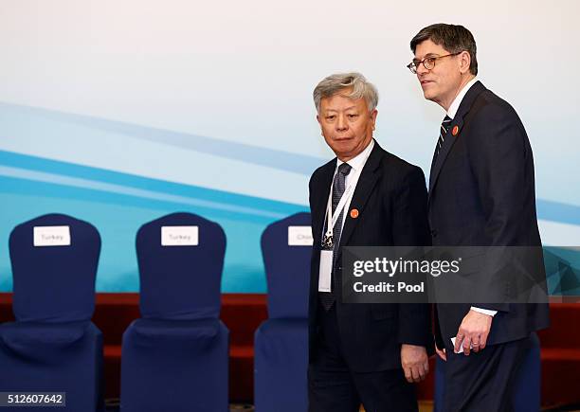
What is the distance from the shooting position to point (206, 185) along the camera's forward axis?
961cm

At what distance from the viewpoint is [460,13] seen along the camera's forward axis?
30.7ft

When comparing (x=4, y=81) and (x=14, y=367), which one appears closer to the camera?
(x=14, y=367)

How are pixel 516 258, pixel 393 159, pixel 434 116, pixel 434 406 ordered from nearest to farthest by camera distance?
1. pixel 516 258
2. pixel 393 159
3. pixel 434 406
4. pixel 434 116

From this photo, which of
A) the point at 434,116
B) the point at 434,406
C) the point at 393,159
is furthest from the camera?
the point at 434,116

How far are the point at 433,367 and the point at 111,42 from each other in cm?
333

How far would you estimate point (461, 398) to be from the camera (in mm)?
3930

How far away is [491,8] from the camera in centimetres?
937

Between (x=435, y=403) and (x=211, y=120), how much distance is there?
3.37 m

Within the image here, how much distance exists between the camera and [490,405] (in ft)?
12.6

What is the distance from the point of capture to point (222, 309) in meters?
8.73

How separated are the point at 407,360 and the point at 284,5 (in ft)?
18.0

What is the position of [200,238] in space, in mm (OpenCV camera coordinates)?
(-472, 170, 7875)

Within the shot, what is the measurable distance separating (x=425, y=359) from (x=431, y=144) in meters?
5.14

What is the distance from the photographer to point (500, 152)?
387cm

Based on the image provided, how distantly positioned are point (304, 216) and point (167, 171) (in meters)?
1.88

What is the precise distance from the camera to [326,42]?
31.1 ft

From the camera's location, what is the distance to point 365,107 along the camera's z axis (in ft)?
15.3

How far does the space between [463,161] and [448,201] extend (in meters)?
0.12

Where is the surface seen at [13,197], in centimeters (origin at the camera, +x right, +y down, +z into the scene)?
(-180, -6, 974)

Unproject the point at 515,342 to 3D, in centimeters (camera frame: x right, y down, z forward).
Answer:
(59, 36, 394)

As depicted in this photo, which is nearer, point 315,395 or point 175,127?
point 315,395

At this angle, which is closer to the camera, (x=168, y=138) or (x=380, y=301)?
(x=380, y=301)
